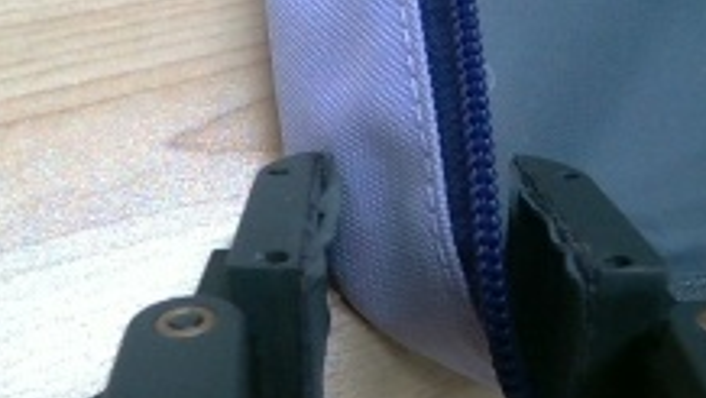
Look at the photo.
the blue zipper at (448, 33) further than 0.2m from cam No.
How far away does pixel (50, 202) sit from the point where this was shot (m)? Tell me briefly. About 0.103m.
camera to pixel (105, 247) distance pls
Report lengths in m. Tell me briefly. The camera is 0.102m from pixel (105, 247).
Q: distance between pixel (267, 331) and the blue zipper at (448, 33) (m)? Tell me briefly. They're about 0.039m apart.
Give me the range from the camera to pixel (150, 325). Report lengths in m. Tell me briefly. About 0.071m.
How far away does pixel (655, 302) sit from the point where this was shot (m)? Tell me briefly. Maybe 0.070m.
